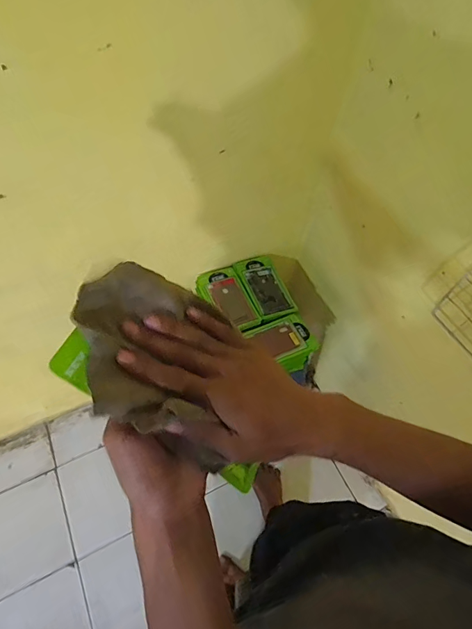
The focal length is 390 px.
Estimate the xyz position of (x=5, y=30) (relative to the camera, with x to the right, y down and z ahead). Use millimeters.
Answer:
(-331, -408, 538)

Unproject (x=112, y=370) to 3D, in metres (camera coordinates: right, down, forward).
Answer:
(-0.095, 0.043, 0.303)

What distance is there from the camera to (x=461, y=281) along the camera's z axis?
2.416ft

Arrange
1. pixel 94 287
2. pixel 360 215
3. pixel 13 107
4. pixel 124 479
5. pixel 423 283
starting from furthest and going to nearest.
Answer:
1. pixel 360 215
2. pixel 423 283
3. pixel 13 107
4. pixel 94 287
5. pixel 124 479

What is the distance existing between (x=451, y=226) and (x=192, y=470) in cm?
66.1

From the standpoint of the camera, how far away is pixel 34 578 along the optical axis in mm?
1184

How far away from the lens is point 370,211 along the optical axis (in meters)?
0.896

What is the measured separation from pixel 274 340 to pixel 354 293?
0.885 feet

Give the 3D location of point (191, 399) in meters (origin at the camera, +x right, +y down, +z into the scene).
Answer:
(-0.036, 0.068, 0.317)

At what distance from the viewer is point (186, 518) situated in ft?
1.056

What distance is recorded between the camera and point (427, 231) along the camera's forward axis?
781 millimetres

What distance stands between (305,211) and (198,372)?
90.0 centimetres

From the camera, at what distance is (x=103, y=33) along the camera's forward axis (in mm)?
591

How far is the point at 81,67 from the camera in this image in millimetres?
604

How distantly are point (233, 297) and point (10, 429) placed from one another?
3.030 feet

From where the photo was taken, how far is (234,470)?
0.355 meters

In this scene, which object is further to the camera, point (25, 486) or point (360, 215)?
point (25, 486)

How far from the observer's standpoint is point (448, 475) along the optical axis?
0.361 metres

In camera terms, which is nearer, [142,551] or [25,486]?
[142,551]

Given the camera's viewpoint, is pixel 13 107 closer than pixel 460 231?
Yes

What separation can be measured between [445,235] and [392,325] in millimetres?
304

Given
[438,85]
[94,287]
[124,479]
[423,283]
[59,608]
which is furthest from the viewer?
[59,608]

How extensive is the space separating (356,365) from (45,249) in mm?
914
